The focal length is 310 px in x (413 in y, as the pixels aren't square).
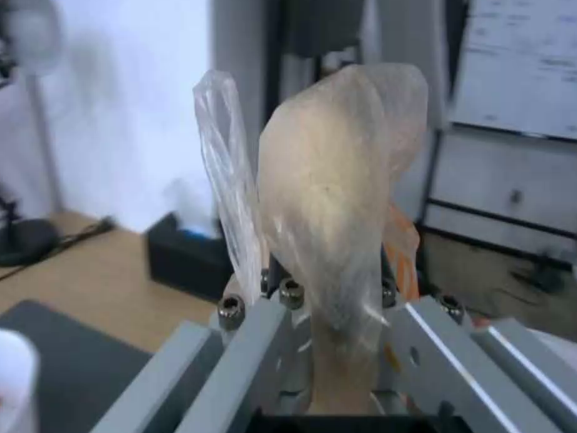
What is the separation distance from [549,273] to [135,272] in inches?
117.99

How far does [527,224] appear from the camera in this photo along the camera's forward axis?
2.653 m

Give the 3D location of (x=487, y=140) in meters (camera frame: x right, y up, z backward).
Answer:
(1.722, 0.493, -2.598)

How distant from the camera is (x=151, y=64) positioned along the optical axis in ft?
2.230

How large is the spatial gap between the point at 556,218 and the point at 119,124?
334.9cm

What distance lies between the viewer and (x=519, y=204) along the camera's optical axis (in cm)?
267.6

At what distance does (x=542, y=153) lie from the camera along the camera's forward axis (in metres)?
2.503

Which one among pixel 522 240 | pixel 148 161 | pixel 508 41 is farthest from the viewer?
pixel 522 240

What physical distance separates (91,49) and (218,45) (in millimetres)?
336

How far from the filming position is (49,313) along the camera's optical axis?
0.608 metres

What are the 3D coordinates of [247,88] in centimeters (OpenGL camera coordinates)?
(-10.6, 24.8, -78.3)

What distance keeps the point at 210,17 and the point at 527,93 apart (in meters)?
2.640

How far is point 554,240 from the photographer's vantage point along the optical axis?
260.5 centimetres

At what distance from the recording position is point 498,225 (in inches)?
107.10

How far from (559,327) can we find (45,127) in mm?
2791

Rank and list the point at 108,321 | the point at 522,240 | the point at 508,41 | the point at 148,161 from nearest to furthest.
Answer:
the point at 108,321, the point at 148,161, the point at 508,41, the point at 522,240

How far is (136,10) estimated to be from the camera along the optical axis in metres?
0.652

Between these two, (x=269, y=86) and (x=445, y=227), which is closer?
(x=269, y=86)

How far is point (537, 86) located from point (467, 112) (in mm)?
482

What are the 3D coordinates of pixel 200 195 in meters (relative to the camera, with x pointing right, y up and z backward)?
(-0.190, 0.034, -0.657)

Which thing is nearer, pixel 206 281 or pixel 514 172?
pixel 206 281

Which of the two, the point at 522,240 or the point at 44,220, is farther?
the point at 522,240

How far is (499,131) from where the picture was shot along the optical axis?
7.985 feet
